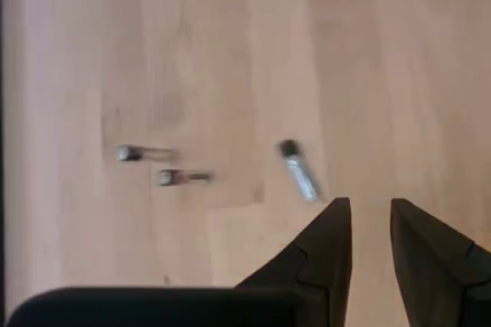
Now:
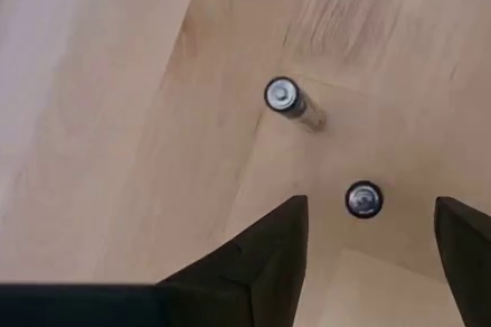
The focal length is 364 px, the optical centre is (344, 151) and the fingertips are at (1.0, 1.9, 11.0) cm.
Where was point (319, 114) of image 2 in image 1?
[165, 153]
